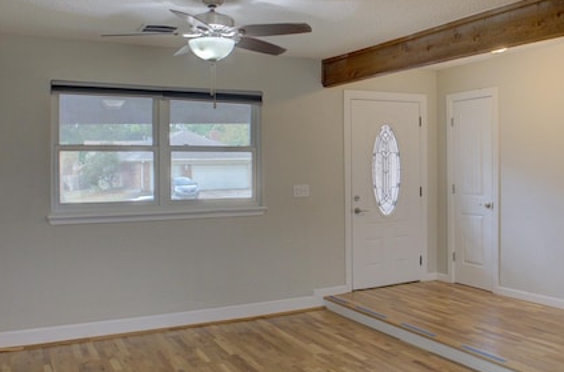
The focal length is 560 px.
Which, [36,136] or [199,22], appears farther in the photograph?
[36,136]

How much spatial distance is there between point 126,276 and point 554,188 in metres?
3.94

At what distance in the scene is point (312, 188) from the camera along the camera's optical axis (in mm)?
5796

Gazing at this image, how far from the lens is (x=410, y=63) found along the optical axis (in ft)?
15.2

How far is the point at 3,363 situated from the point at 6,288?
0.60m

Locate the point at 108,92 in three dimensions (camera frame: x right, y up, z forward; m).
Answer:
(-1.49, 0.81, 5.02)

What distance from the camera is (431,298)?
5.58 metres

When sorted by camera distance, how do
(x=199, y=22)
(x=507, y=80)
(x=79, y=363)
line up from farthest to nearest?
1. (x=507, y=80)
2. (x=79, y=363)
3. (x=199, y=22)

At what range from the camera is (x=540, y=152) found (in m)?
5.14

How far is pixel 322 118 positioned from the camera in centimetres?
582

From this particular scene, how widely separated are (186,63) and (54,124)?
1.24 metres

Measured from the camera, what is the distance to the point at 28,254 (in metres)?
4.82

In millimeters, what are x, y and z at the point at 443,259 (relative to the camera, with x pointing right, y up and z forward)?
(1860, -846, 6393)

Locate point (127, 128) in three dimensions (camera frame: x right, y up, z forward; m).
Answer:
(-1.36, 0.51, 5.13)

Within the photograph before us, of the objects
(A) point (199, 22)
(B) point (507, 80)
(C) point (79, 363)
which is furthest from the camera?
(B) point (507, 80)

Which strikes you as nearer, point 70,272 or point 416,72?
point 70,272

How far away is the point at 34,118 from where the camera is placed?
4.79 metres

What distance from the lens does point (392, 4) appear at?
3.63 metres

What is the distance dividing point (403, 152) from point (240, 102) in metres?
1.97

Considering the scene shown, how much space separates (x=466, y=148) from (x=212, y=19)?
3.56 m

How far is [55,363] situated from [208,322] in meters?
1.38

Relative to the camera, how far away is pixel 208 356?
445 cm

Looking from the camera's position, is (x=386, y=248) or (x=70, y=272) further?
(x=386, y=248)
